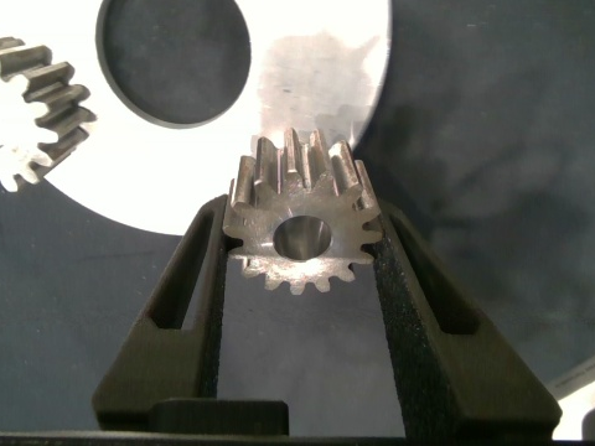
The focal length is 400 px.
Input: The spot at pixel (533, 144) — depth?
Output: 16.0 cm
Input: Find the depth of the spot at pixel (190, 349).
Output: 7.0 cm
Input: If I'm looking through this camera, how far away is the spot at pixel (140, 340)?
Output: 7.0 cm
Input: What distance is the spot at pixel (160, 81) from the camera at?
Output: 13.3 cm
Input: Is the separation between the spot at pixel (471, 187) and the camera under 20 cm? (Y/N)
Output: Y
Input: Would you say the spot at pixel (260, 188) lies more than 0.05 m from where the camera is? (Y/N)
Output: Y
